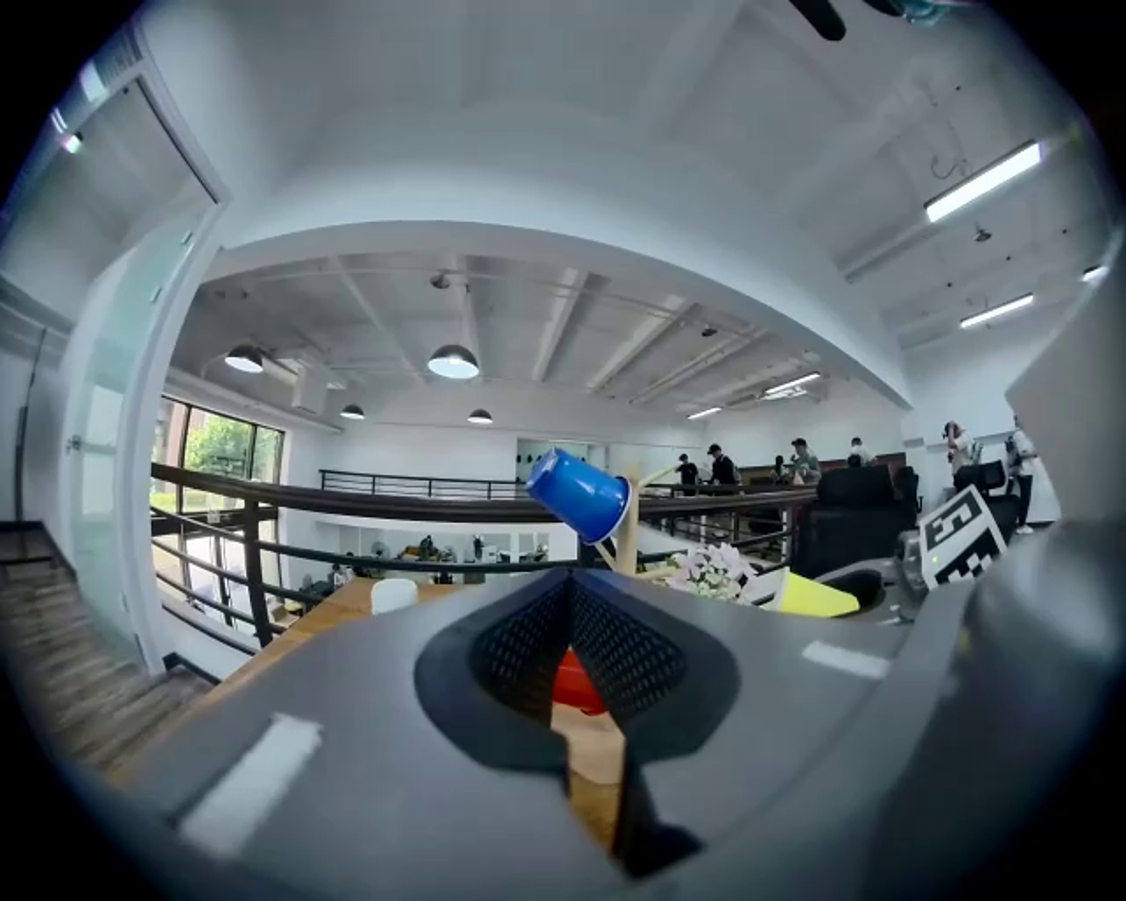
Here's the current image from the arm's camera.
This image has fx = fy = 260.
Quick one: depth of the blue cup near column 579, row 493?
Approximately 8.4 in
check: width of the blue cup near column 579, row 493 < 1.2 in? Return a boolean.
False
